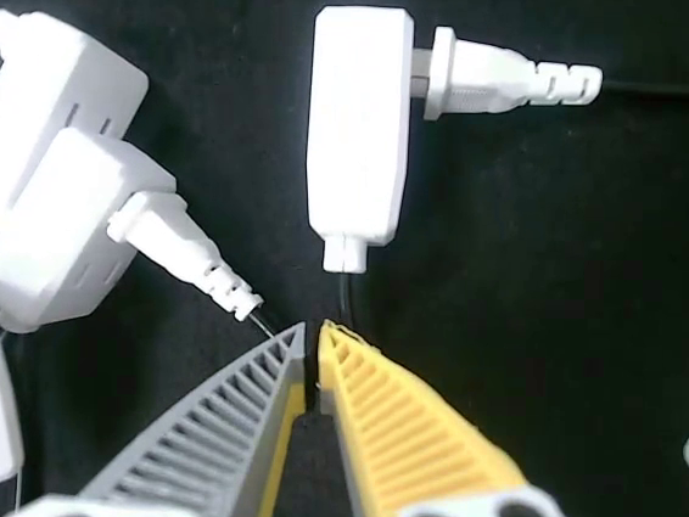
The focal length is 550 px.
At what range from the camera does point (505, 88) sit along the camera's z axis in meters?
0.12

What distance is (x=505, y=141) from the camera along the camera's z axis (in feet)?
0.44

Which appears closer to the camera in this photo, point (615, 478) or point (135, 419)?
point (615, 478)

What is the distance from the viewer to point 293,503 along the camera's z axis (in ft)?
0.46

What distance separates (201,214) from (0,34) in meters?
0.07

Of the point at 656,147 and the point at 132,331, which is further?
the point at 132,331

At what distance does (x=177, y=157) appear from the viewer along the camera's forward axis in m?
0.15

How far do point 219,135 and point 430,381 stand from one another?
0.09m

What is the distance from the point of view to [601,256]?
0.13 metres

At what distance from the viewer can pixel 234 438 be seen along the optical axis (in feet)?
0.29

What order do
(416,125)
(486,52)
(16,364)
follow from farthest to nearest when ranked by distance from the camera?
(16,364) > (416,125) > (486,52)

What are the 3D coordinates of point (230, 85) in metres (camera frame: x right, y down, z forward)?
(-0.032, -0.048, 0.153)

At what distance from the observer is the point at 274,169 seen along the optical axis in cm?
14.8

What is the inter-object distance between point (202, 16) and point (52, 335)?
3.97 inches

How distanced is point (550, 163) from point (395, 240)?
41 mm

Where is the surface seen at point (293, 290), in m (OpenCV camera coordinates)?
(-0.013, 0.008, 0.144)

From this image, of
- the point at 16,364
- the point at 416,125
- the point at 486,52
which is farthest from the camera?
the point at 16,364

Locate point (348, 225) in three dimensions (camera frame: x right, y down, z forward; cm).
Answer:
(0.1, -0.7, 11.2)

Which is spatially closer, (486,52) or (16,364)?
(486,52)

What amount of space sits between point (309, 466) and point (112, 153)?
90mm

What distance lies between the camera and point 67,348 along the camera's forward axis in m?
0.16

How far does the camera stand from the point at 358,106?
111mm

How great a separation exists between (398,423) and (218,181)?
0.09 metres
